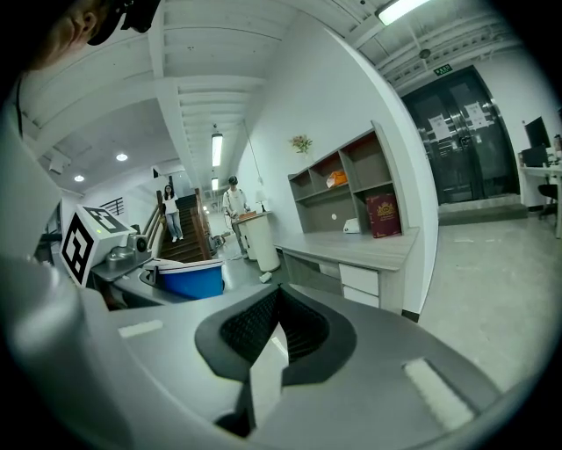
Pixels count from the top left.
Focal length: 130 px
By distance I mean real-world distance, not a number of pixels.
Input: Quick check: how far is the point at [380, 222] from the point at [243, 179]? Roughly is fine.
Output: ~288cm.
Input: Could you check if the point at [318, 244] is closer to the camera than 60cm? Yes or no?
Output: No.
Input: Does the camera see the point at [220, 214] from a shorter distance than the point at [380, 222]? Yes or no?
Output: No.
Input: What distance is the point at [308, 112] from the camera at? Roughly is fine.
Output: ~95cm.
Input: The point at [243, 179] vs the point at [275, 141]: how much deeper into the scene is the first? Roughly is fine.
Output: ~142cm.
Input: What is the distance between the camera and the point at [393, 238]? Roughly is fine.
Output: ~56cm.
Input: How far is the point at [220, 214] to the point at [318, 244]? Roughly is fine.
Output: ~395cm.
